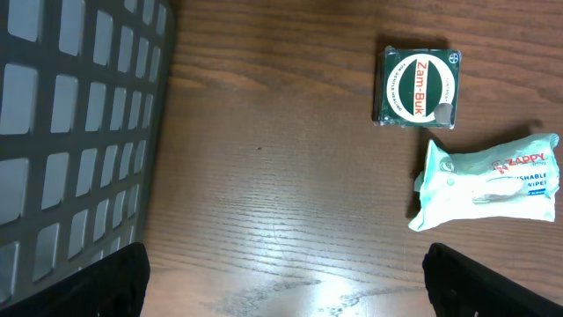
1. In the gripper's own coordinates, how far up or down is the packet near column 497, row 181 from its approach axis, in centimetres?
Down by 4.3cm.
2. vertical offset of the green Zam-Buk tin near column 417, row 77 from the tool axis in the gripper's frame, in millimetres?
Up by 29mm.
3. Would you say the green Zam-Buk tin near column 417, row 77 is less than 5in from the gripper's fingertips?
No.
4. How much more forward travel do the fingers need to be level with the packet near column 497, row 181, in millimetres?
124mm.
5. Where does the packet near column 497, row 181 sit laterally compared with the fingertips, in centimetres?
Right by 17.1cm.
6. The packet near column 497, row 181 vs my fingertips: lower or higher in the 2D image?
Higher.
